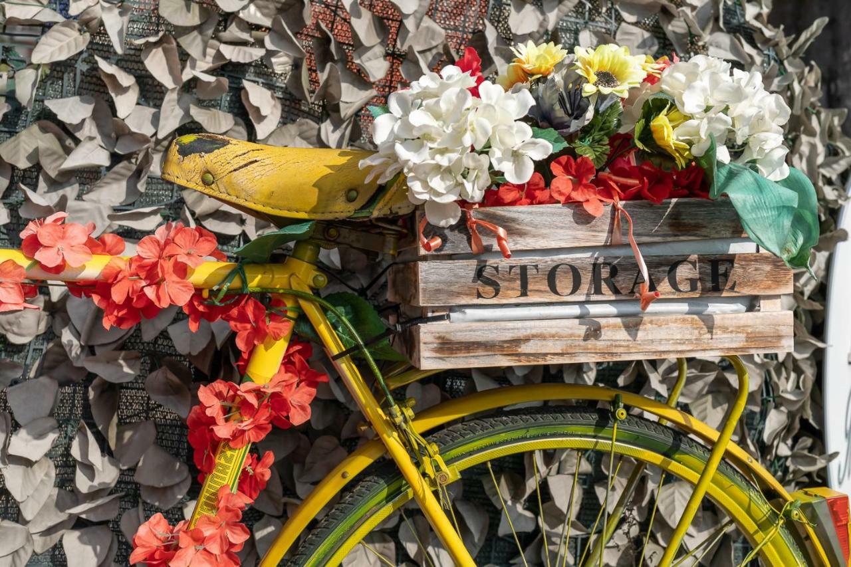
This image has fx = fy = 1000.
(1) Which sits in front relative to the camera, the wooden crate or the spot at pixel (116,12)? Tell me briefly.
Solution: Pretty sure it's the wooden crate.
(2) What's the z-distance of the yellow bicycle saddle at (282,179) from the camera (millimetres)? Tell me briefly.
Solution: Depth: 1112 mm.
(3) Along the viewing direction, how far away is the yellow bicycle (millimetres)? Tell me briefly.
Solution: 1198 mm or so.
(4) Tell me the distance from the viewpoint to the flower arrangement at (595,140). [millimetres] Tell me briefly.
Solution: Roughly 1086 mm.
(5) How far into the scene is the orange ribbon at (637,253), counting from the camera (millimetres)? Tell me briefly.
Solution: Approximately 1046 mm.
(6) Which of these two is further from the camera: the spot at pixel (304,264), the spot at pixel (513,15)? Tell me briefly.
Solution: The spot at pixel (513,15) is the farther one.
